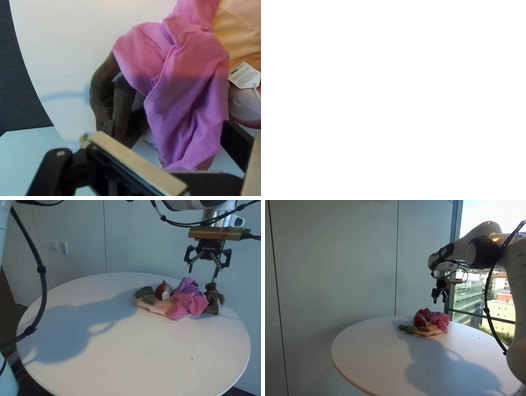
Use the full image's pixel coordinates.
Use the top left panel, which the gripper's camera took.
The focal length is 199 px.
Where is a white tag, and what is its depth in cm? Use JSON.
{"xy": [245, 76], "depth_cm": 26.7}
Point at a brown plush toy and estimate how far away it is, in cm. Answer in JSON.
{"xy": [101, 92], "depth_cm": 27.0}
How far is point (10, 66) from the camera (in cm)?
131.6
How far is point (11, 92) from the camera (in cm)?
138.9
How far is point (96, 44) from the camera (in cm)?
29.2
